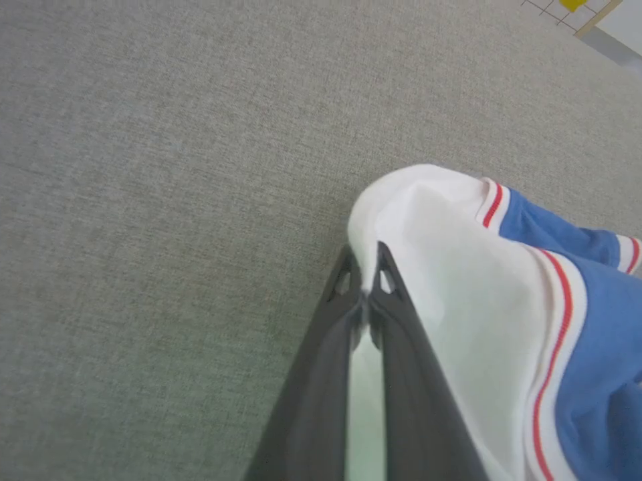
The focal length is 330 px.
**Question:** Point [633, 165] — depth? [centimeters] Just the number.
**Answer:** 20.6

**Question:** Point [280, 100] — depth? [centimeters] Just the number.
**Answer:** 15.4

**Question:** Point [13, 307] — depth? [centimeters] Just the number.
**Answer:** 11.8

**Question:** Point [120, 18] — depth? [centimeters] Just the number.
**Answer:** 15.0

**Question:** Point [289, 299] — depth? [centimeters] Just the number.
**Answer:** 13.4

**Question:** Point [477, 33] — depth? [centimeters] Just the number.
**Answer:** 20.4

